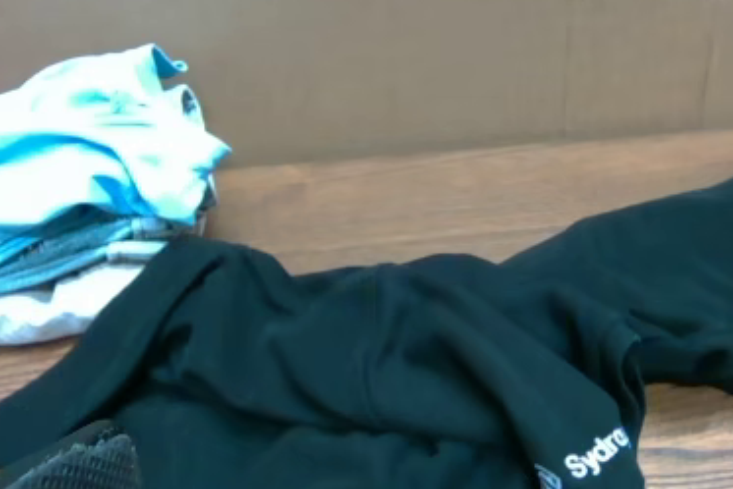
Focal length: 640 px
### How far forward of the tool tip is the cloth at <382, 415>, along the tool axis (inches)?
The cloth at <382, 415> lies ahead of the gripper tips, along the gripper axis, by 6.3 in.

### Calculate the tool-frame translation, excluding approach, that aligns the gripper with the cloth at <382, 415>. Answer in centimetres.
The sideways and vertical offset from the gripper's axis to the cloth at <382, 415> is 2.8 cm to the left and 13.6 cm down.

